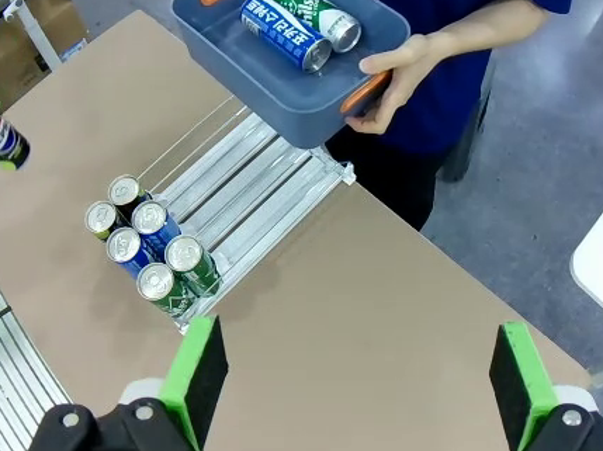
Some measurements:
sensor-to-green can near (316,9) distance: 640 mm
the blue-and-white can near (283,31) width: 49 mm
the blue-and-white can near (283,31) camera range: 620 mm
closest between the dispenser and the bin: the bin
